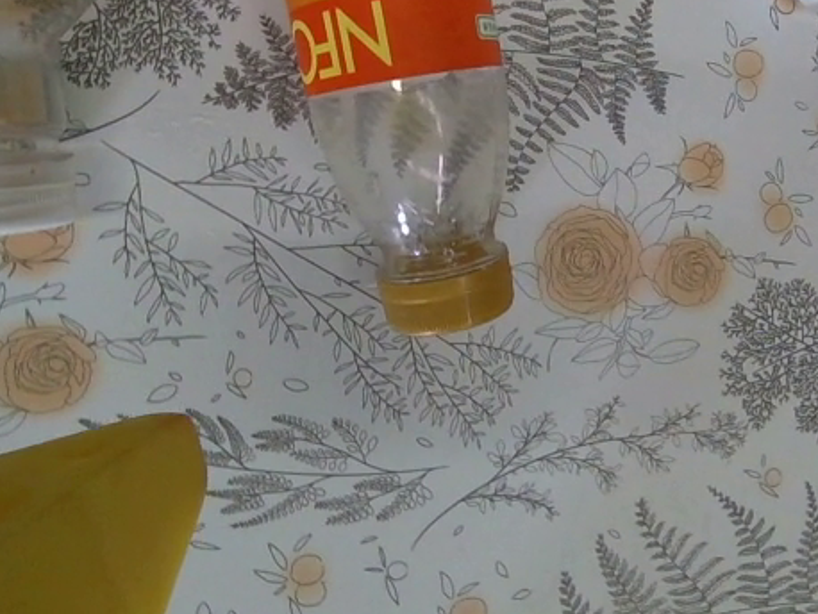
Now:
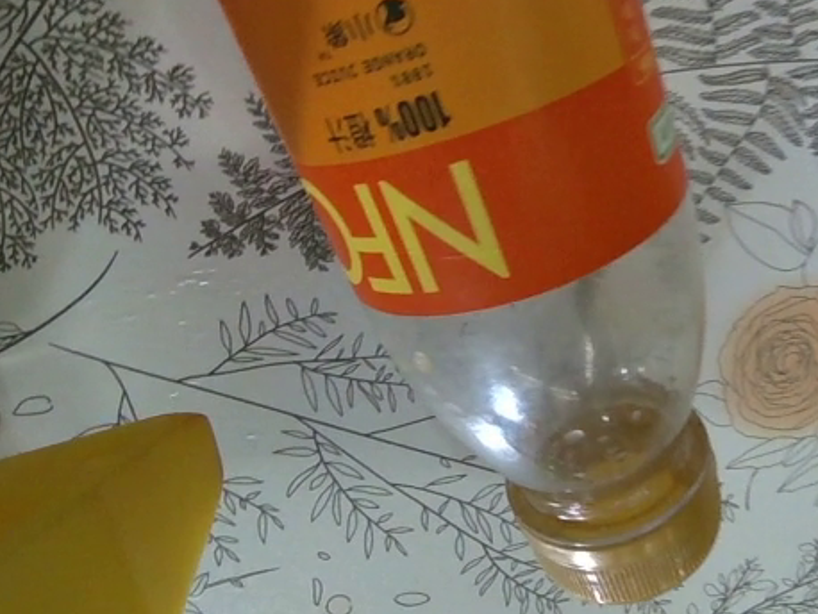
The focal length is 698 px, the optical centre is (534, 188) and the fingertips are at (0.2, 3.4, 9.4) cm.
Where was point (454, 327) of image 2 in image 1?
[360, 96]
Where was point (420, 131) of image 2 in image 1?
out of view
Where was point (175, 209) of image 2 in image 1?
[202, 72]
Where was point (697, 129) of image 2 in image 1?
[533, 89]
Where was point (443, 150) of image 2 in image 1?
out of view
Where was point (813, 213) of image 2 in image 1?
[606, 160]
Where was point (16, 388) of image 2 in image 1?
[72, 164]
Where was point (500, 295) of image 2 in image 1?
[386, 75]
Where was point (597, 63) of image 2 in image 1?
out of view
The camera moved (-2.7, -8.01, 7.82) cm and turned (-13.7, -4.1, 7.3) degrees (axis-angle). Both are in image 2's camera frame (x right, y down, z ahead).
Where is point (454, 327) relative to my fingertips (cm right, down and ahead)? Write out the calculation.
Match in image 1: (360, 96)
Lens distortion: small
With the camera's turn undone = (360, 96) rotated by (13.7, 4.1, -7.3) degrees = (382, -58)
Shift in y = -58 - 327 = -385 px
Pixels from centre = -58 - 188 = -246 px
Depth = (focal length * move down - pixels from centre * move ahead) / shift = (698 * (-8.01) - (-246) * 7.82) / (-385) = (-5590.98 - (-1923.72)) / (-385) = -3667.26 / (-385) = 9.5 cm
Right of the camera = (x - centre x) * depth / focal length = (454 - 534) * 9.5 / 698 = -1.1 cm
Down from the camera = (y - centre y) * depth / focal length = (327 - 188) * 9.5 / 698 = 1.9 cm
From the fingertips = (right, down, depth) - fingertips = (-1.1, 1.9, 9.5) - (0.2, 3.4, 9.4) = (-1.3, -1.5, 0.1) cm
Between the fingers? maybe
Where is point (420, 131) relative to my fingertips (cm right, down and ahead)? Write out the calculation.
Match in image 1: out of view, so can't triangulate
Depth ~ 8.3 cm
Right of the camera = (x - centre x) * depth / focal length = (420 - 534) * 8.3 / 698 = -1.4 cm
Down from the camera = (y - centre y) * depth / focal length = (131 - 188) * 8.3 / 698 = -0.7 cm
From the fingertips = (right, down, depth) - fingertips = (-1.4, -0.7, 8.3) - (0.2, 3.4, 9.4) = (-1.6, -4.1, -1.1) cm
Between the fingers? no
